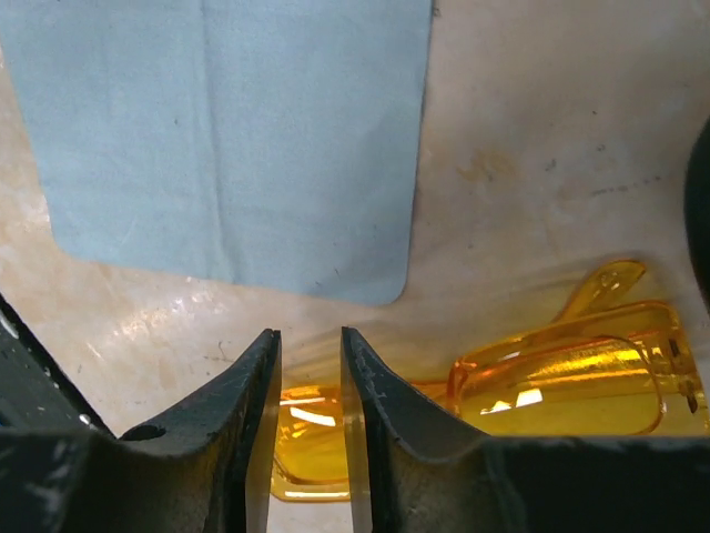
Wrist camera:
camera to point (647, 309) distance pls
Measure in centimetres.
About 13.4 centimetres.
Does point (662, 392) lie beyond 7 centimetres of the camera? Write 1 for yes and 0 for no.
1
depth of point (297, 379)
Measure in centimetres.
About 18.4 centimetres.
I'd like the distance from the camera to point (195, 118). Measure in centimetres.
About 14.3 centimetres.
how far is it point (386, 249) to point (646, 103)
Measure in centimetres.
About 7.5 centimetres.
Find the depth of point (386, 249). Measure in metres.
About 0.149 metres.
